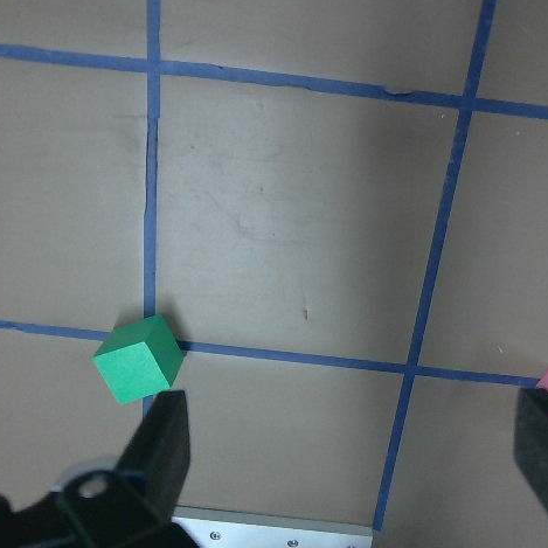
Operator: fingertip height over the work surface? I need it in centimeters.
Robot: 29.9
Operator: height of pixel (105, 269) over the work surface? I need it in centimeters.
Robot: 0.0
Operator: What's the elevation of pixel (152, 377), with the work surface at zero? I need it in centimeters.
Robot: 5.2
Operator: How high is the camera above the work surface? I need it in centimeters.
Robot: 43.4
